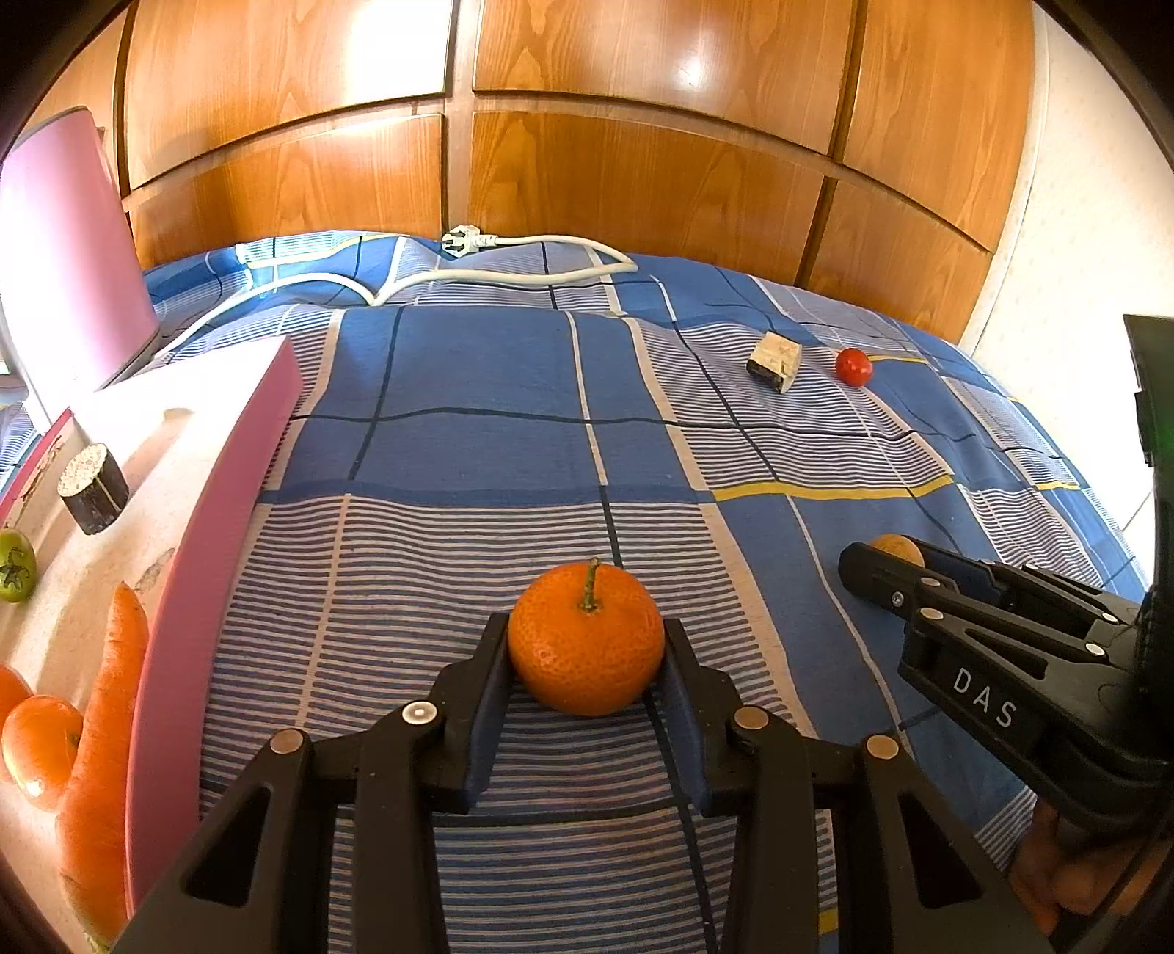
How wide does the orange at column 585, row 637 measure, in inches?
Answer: 1.4
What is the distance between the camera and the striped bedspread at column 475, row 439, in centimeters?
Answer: 17.6
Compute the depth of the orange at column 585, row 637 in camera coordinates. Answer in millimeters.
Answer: 93
